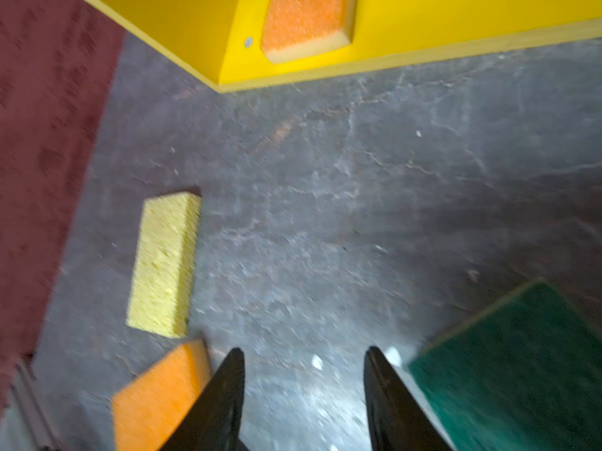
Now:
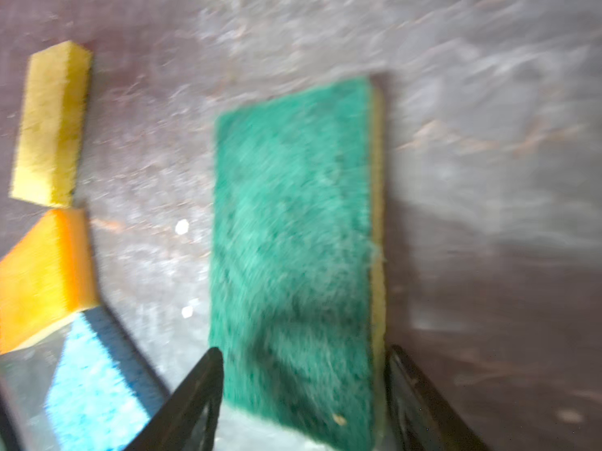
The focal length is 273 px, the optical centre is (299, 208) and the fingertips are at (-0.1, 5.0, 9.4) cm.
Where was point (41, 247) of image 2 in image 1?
[171, 382]
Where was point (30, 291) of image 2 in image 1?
[157, 427]
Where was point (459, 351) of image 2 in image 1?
out of view
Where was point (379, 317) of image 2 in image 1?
out of view
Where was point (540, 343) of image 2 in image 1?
out of view
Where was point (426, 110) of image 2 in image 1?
[561, 273]
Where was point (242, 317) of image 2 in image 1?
out of view
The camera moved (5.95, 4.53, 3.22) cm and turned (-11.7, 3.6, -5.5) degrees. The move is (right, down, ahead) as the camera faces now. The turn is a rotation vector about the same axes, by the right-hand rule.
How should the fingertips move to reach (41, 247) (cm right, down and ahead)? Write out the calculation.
Same point in image 1: (171, 382)
Lens distortion: small
Corrected for the turn = (171, 382) rotated by (11.7, -3.6, 5.5) degrees = (150, 303)
Disparity in x = 150 - 41 = 109 px
Pixels from centre = 150 - 299 = -149 px
Depth = (focal length * move right - pixels from centre * move ahead) / disparity = (273 * 5.95 - (-149) * 3.22) / 109 = (1624.35 - (-479.78)) / 109 = 2104.13 / 109 = 19.3 cm
Right of the camera: about -18.2 cm
Down from the camera: about 2.6 cm
Offset = (right, down, depth) - fingertips = (-18.2, 2.6, 19.3) - (-0.1, 5.0, 9.4) = (-18.1, -2.4, 9.9) cm
Between the fingers? no
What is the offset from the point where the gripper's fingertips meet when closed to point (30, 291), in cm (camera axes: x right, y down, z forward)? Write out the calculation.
Same point in image 1: (157, 427)
Lens distortion: small
Corrected for the turn = (157, 427) rotated by (11.7, -3.6, 5.5) degrees = (137, 340)
Disparity in x = 137 - 30 = 107 px
Pixels from centre = 137 - 299 = -162 px
Depth = (focal length * move right - pixels from centre * move ahead) / disparity = (273 * 5.95 - (-162) * 3.22) / 107 = (1624.35 - (-521.64)) / 107 = 2145.99 / 107 = 20.1 cm
Right of the camera: about -19.9 cm
Down from the camera: about 5.8 cm
Offset = (right, down, depth) - fingertips = (-19.9, 5.8, 20.1) - (-0.1, 5.0, 9.4) = (-19.8, 0.8, 10.7) cm
Between the fingers? no
